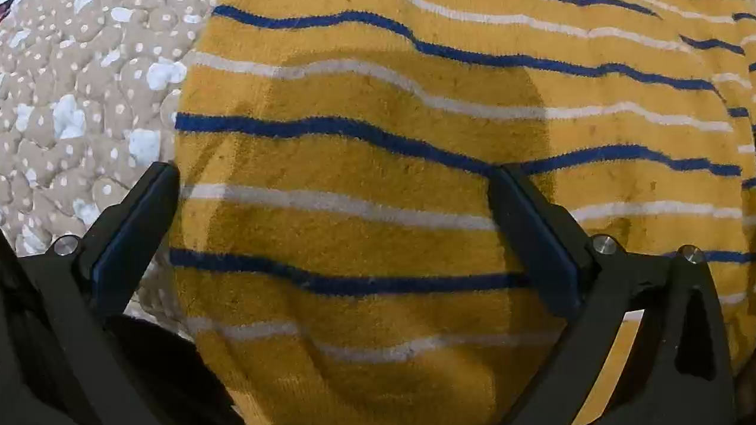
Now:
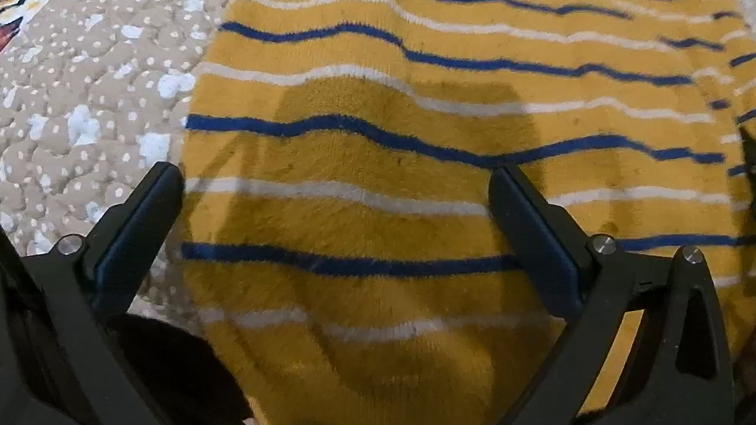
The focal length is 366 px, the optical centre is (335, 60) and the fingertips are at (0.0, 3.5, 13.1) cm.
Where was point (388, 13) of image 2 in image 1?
[398, 0]
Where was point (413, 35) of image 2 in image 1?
[425, 25]
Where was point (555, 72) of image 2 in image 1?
[575, 70]
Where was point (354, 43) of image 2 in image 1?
[359, 34]
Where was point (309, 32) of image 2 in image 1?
[311, 18]
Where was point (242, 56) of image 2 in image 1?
[236, 44]
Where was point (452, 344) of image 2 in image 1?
[449, 362]
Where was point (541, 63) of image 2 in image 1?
[560, 60]
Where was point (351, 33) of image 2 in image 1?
[357, 23]
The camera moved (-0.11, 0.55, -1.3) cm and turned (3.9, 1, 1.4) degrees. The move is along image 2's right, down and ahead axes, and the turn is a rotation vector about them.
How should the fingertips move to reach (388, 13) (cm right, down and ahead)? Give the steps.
Same point in image 1: (398, 0)
Lens distortion: small
With the camera's turn undone = (398, 0) rotated by (-3.9, -1, -1.4) degrees = (390, 24)
Disparity in y = 24 − 13 = 11 px
Pixels from centre = 24 − 60 = -36 px
Depth = (focal length × move down − pixels from centre × move ahead) ÷ disparity = (366 × 0.55 − (-36) × (-1.3)) ÷ 11 = (201.3 − 46.8) ÷ 11 = 154.5 ÷ 11 = 14.0 cm
Right of the camera = (x − centre x) × depth ÷ focal length = (388 − 335) × 14.0 ÷ 366 = 2.0 cm
Down from the camera = (y − centre y) × depth ÷ focal length = (13 − 60) × 14.0 ÷ 366 = -1.8 cm
From the fingertips = (right, down, depth) − fingertips = (2.0, -1.8, 14.0) − (0.0, 3.5, 13.1) = (2.0, -5.3, 0.9) cm
Between the fingers? no
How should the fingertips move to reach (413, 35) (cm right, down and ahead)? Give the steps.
Same point in image 1: (425, 25)
Lens distortion: small
With the camera's turn undone = (425, 25) rotated by (-3.9, -1, -1.4) degrees = (417, 48)
Disparity in y = 48 − 35 = 13 px
Pixels from centre = 48 − 60 = -12 px
Depth = (focal length × move down − pixels from centre × move ahead) ÷ disparity = (366 × 0.55 − (-12) × (-1.3)) ÷ 13 = (201.3 − 15.6) ÷ 13 = 185.7 ÷ 13 = 14.3 cm
Right of the camera = (x − centre x) × depth ÷ focal length = (413 − 335) × 14.3 ÷ 366 = 3.0 cm
Down from the camera = (y − centre y) × depth ÷ focal length = (35 − 60) × 14.3 ÷ 366 = -1.0 cm
From the fingertips = (right, down, depth) − fingertips = (3.0, -1.0, 14.3) − (0.0, 3.5, 13.1) = (3.0, -4.5, 1.2) cm
Between the fingers? no
